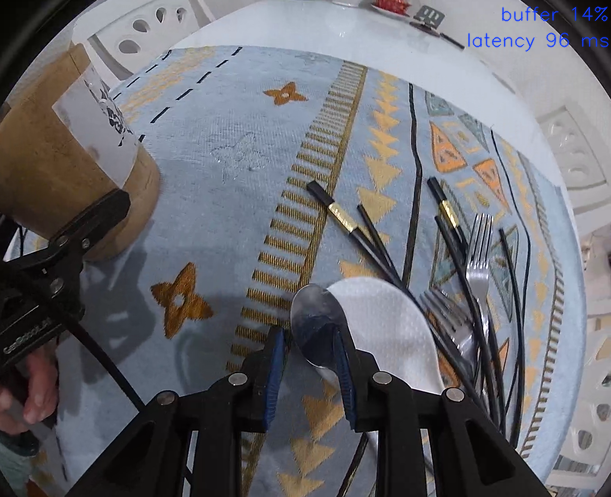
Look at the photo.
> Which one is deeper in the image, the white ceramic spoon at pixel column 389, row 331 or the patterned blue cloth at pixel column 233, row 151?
patterned blue cloth
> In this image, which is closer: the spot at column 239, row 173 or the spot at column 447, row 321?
spot at column 447, row 321
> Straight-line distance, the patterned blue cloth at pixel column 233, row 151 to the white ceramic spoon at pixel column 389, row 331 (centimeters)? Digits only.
15
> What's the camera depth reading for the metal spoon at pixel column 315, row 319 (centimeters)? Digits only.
11
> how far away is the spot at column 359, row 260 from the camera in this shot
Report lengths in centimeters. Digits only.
13
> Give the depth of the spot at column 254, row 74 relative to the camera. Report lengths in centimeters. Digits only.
20
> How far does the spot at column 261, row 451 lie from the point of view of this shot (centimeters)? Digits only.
9
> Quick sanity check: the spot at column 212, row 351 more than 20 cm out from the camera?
No.
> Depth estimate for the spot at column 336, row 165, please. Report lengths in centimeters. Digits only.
15
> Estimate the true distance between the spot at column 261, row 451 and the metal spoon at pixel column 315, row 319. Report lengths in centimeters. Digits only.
8
